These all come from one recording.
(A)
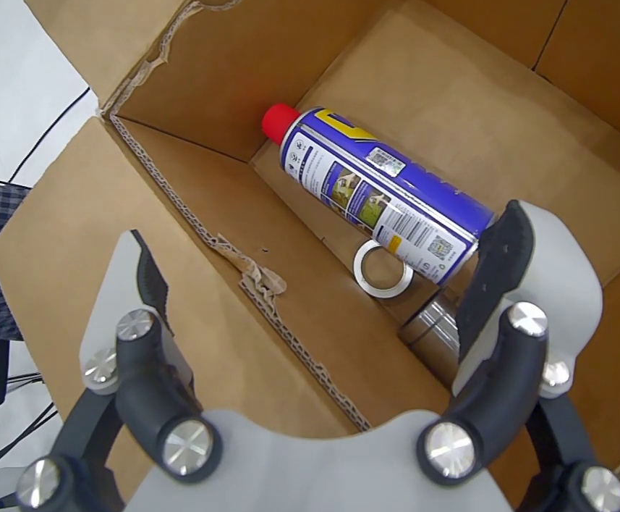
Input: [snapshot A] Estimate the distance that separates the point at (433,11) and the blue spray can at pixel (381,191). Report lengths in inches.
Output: 7.0
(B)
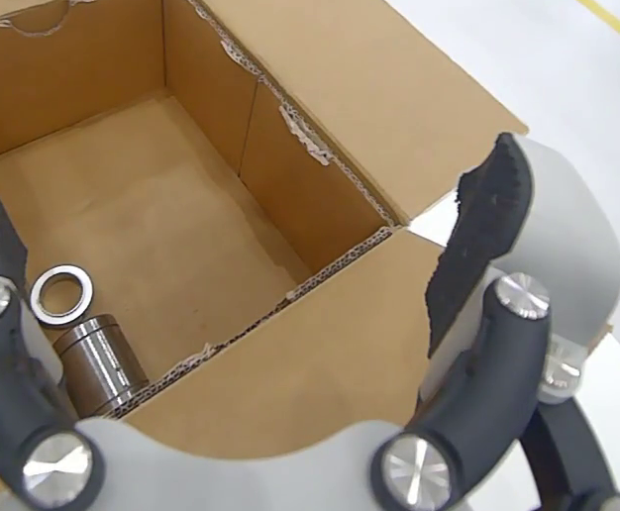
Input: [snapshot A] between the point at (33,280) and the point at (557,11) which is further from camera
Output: point at (33,280)
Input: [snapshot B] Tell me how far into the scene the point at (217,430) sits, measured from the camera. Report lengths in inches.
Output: 9.2
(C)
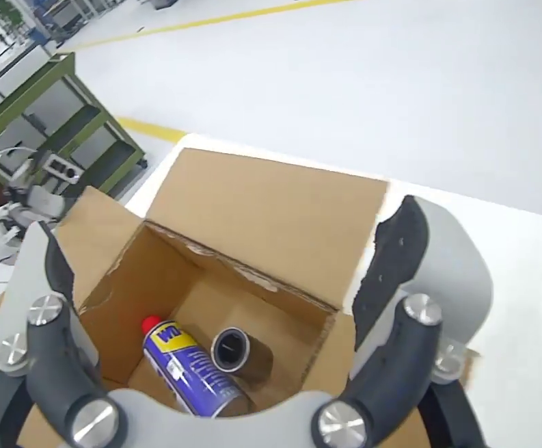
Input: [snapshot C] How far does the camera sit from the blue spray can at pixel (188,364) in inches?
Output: 15.8
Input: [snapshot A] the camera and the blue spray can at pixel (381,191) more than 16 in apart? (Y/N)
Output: N
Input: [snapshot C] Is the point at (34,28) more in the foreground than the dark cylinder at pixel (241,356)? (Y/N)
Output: N
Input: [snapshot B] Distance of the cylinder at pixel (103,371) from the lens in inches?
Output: 13.1
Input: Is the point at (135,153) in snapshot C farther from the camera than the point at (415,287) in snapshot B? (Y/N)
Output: Y
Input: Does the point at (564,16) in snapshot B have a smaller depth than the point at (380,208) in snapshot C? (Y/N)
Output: N
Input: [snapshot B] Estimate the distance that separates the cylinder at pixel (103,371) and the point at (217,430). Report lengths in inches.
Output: 5.5
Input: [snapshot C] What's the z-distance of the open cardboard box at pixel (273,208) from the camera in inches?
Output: 13.7
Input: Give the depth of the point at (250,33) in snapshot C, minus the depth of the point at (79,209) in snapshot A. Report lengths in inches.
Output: 92.9
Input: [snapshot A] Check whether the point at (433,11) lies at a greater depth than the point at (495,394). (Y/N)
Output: Y
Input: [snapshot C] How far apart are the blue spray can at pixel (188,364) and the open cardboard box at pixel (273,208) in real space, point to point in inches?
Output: 8.7
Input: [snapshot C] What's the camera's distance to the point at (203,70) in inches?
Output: 98.7
